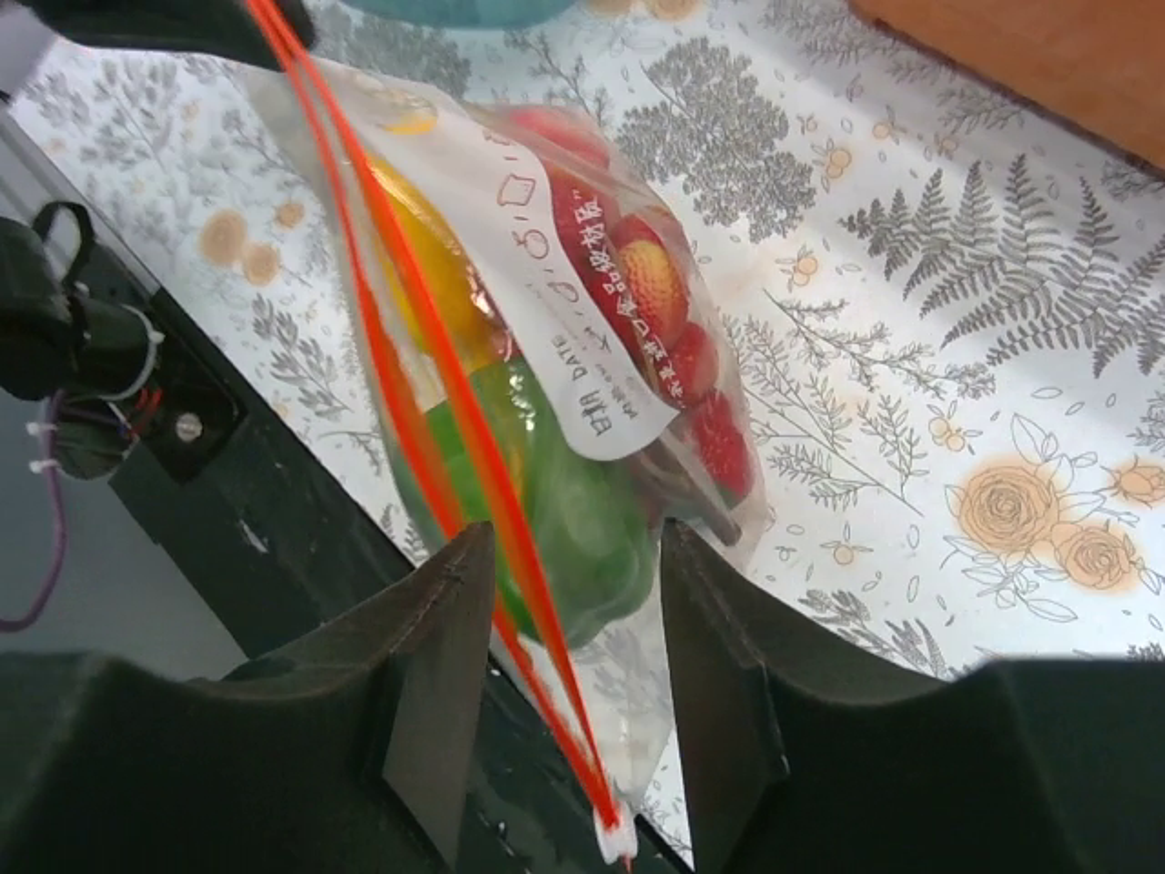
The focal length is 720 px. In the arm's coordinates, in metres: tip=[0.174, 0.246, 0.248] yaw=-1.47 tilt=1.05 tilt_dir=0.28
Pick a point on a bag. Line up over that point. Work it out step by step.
Bag: pixel (559, 272)
Where the gripper would land: (639, 541)
Gap right in the picture ≈ -0.014 m
Gap up in the picture ≈ 0.071 m
Picture right, in the arm's axes = (cos(yaw), sin(yaw)) = (cos(-1.47), sin(-1.47)) = (0.101, -0.995)
Picture up, in the arm's axes = (-sin(yaw), cos(yaw)) = (0.995, 0.101)
Move = gap right × picture right + gap up × picture up = -0.014 × (0.101, -0.995) + 0.071 × (0.995, 0.101) = (0.069, 0.021) m
Goal = tip + move = (0.174, 0.246) + (0.069, 0.021) = (0.243, 0.267) m
Distance to move = √(0.069² + 0.021²) = 0.072 m
Lined up before the move (within 0.02 m)? 0.072 ≥ 0.02, so no
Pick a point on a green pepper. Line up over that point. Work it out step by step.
Green pepper: pixel (585, 514)
Where the gripper would land: (639, 541)
Gap right in the picture ≈ -0.011 m
Gap up in the picture ≈ 0.007 m
Picture right, in the arm's axes = (cos(yaw), sin(yaw)) = (cos(-1.47), sin(-1.47)) = (0.101, -0.995)
Picture up, in the arm's axes = (-sin(yaw), cos(yaw)) = (0.995, 0.101)
Move = gap right × picture right + gap up × picture up = -0.011 × (0.101, -0.995) + 0.007 × (0.995, 0.101) = (0.006, 0.012) m
Goal = tip + move = (0.174, 0.246) + (0.006, 0.012) = (0.180, 0.258) m
Distance to move = √(0.006² + 0.012²) = 0.013 m
Lined up before the move (within 0.02 m)? 0.013 < 0.02, so yes
